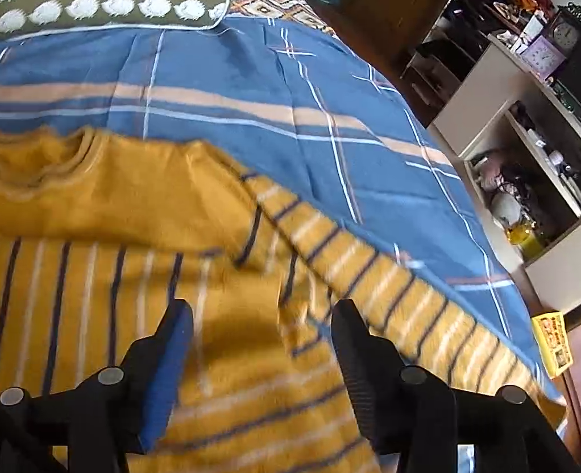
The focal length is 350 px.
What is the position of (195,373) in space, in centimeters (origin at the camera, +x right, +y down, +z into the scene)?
(-6.0, 8.8, 20.7)

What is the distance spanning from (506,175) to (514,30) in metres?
0.799

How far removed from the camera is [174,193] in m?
0.277

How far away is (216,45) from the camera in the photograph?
449mm

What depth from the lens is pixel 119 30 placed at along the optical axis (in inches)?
15.14

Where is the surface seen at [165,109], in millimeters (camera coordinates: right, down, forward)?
(-133, -135, 340)

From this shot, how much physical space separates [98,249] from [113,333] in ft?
0.214

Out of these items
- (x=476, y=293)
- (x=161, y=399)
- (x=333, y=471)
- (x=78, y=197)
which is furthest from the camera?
(x=476, y=293)

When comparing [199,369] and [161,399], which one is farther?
[199,369]

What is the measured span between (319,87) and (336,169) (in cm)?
17.2

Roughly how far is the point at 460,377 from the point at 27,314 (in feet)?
1.177

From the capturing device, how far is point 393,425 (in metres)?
0.068

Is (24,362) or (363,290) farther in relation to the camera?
(363,290)

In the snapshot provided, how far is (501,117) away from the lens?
1299 millimetres

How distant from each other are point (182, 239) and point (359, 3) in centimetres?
293.3

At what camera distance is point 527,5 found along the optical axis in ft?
3.908

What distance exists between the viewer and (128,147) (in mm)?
281

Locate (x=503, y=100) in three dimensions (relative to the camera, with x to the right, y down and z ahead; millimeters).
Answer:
(957, -579, 1255)

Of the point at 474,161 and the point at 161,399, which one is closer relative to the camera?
the point at 161,399

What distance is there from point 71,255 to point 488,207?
1715 mm

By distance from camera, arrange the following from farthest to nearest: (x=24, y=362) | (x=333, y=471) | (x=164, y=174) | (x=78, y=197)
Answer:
(x=164, y=174)
(x=78, y=197)
(x=333, y=471)
(x=24, y=362)

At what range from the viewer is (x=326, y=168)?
0.388 meters

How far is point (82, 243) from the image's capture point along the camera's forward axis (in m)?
0.224
